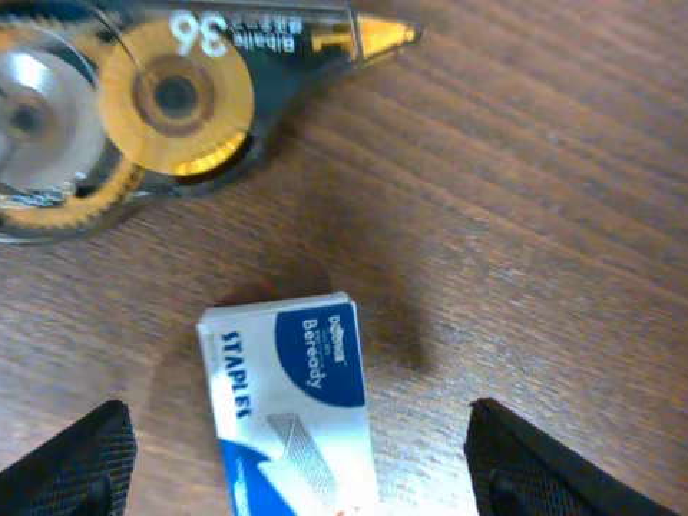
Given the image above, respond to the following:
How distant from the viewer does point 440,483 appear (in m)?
0.11

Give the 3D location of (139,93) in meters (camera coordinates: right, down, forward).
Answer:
(-0.038, -0.031, 0.083)

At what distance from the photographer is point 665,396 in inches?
4.85

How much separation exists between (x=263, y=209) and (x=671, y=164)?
99 mm

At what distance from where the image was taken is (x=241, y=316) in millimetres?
89

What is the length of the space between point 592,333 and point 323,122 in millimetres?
83

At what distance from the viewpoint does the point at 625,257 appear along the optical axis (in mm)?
118

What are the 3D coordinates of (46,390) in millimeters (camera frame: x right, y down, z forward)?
(-65, 29, 96)

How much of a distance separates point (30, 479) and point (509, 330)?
9.9cm

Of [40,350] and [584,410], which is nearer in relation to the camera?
[40,350]

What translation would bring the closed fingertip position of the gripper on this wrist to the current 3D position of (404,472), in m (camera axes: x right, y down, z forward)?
(0.023, 0.017, 0.017)

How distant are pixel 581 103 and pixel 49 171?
11.7cm

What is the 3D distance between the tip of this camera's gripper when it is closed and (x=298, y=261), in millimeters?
35

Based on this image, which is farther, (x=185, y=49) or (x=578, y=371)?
(x=578, y=371)

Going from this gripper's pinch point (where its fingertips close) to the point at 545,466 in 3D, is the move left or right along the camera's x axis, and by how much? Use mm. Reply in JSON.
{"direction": "right", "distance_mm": 38}

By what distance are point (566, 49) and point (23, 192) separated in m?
0.12

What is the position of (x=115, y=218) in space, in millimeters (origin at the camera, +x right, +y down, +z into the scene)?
(-48, -8, 93)

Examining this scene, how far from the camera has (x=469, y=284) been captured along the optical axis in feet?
0.37

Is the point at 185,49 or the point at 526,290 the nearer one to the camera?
the point at 185,49

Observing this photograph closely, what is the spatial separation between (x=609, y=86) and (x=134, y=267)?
0.12 metres

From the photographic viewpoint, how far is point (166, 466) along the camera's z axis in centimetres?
10.2

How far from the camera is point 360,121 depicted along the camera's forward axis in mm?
104

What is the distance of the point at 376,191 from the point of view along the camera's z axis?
4.18 inches

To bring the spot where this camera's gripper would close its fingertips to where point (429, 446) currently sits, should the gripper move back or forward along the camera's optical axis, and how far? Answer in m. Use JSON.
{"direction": "forward", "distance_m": 0.018}

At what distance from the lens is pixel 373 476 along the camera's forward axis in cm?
9.3
